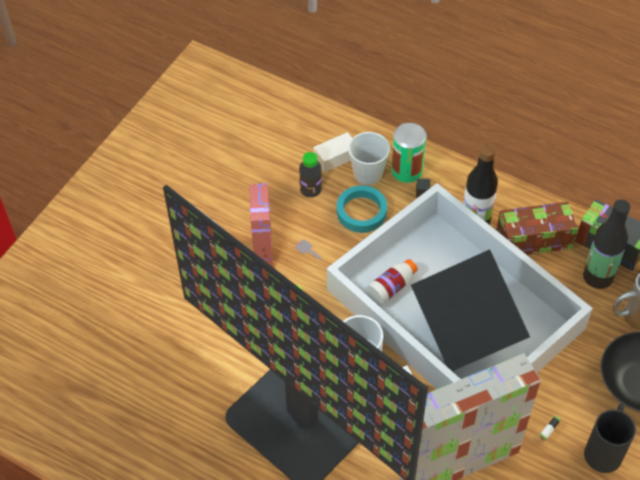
### How far away from the viewer does the bottle at pixel (607, 248) sit?
The depth of the bottle at pixel (607, 248) is 2.19 m.

### How far away from the viewer does the box at pixel (477, 420) sit?
The depth of the box at pixel (477, 420) is 1.90 m.

### How far away from the viewer does the surface at (423, 8) sit?
The depth of the surface at (423, 8) is 3.62 m.

### How far away from the viewer does the surface at (412, 432) sit?
The depth of the surface at (412, 432) is 1.77 m.

